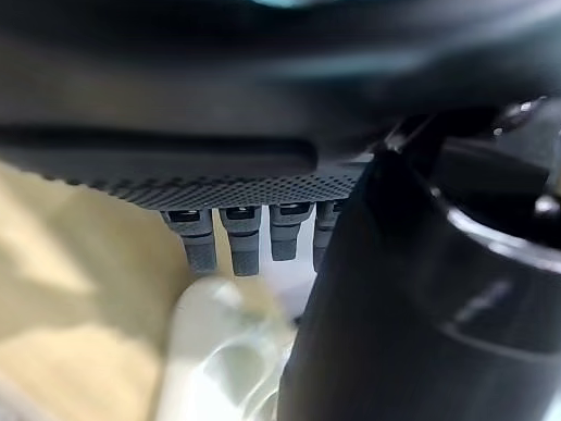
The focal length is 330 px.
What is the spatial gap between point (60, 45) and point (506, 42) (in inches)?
2.57

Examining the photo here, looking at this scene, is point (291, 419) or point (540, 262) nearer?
point (540, 262)

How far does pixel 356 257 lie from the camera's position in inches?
2.70

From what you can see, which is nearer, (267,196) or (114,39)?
(114,39)

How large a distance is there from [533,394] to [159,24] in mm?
89

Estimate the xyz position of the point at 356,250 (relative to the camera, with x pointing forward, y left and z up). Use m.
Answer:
(0.069, -0.016, -0.008)

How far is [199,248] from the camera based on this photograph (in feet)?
0.46

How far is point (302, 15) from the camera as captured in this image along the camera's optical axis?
47 millimetres

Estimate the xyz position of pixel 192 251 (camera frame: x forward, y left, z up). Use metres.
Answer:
(0.143, 0.039, -0.018)

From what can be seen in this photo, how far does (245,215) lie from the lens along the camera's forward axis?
0.13 metres

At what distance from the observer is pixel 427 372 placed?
64 mm

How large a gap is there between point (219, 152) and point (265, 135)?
0.01 metres

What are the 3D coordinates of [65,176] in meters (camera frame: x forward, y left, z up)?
(0.068, 0.045, 0.007)

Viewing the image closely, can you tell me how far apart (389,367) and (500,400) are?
0.02 metres

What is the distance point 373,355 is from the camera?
0.07m

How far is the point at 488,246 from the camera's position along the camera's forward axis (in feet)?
0.17

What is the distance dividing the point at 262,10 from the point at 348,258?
47 millimetres

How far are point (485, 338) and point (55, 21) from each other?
0.08 metres

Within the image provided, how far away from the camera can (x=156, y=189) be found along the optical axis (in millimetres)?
82

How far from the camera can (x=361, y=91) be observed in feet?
0.18
